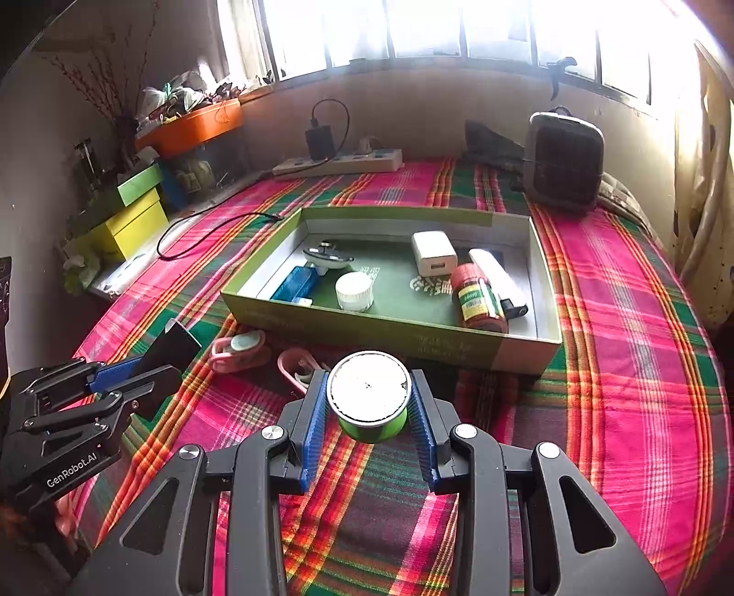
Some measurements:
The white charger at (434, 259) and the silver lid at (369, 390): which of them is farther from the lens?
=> the white charger
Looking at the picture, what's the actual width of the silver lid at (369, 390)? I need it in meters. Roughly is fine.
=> 0.03 meters
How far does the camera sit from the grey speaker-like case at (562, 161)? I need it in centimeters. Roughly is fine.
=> 26 centimeters
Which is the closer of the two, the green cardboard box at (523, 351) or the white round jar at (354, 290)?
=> the green cardboard box
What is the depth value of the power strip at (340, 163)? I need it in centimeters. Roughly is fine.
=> 47 centimeters
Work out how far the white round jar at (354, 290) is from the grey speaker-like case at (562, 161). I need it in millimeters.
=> 323 millimeters
